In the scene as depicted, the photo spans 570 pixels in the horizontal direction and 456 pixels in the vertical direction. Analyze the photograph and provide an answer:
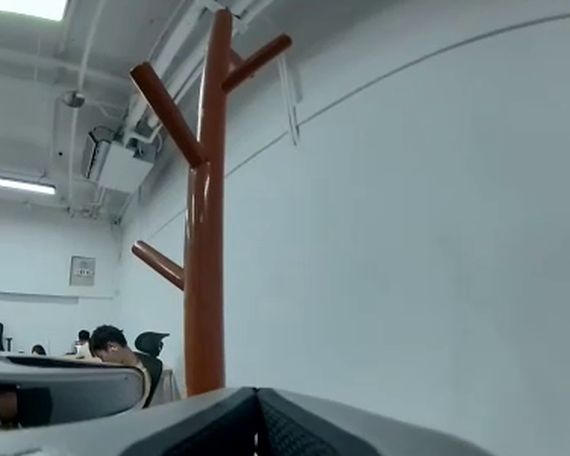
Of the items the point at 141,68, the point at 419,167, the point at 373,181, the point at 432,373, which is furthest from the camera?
the point at 373,181

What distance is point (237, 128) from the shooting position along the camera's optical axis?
1.543 meters

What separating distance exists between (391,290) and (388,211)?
250 millimetres

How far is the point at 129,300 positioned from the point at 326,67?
3390 millimetres

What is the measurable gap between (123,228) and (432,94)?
4692 millimetres

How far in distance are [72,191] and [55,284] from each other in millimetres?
1693

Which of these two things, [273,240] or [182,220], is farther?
[182,220]

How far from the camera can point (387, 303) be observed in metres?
0.651

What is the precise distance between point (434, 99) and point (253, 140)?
963 millimetres

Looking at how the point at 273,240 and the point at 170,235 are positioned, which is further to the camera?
the point at 170,235

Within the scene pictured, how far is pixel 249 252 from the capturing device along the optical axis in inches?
45.42

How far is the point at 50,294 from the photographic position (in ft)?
8.517

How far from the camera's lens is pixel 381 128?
817mm

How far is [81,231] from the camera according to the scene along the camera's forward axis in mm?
3248

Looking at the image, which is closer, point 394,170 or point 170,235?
point 394,170

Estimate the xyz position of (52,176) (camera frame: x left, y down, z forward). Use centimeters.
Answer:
(339.7, -94.8, 246.2)

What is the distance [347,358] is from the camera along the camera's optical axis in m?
0.677

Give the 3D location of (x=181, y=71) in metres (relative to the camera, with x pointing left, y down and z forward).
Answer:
(0.632, -1.038, 1.296)

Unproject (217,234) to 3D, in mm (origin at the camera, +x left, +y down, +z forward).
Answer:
(54, 4, 178)

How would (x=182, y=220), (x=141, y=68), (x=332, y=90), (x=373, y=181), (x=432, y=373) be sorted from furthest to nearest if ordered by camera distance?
1. (x=182, y=220)
2. (x=332, y=90)
3. (x=373, y=181)
4. (x=432, y=373)
5. (x=141, y=68)

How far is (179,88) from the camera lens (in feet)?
4.609

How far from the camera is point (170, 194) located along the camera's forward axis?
2.182 meters

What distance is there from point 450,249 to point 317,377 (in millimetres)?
614
